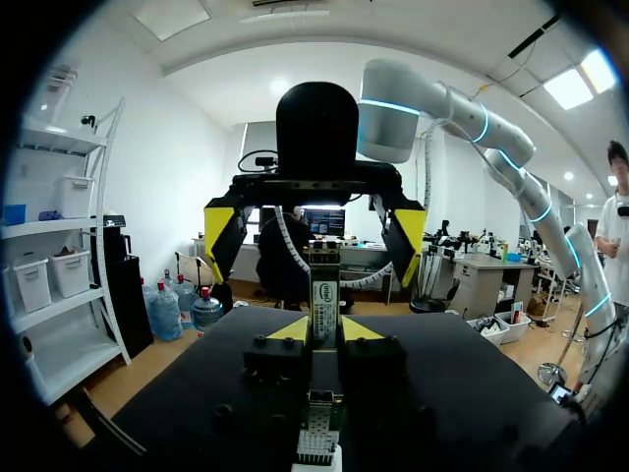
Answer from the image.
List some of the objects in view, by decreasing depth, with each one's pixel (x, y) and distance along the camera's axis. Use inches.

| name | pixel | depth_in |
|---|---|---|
| computer monitor | [331, 222] | 105.8 |
| black office chair | [425, 304] | 59.4 |
| blue plastic water bottle | [184, 289] | 58.8 |
| blue plastic water bottle | [205, 311] | 48.7 |
| blue plastic water bottle | [165, 314] | 47.5 |

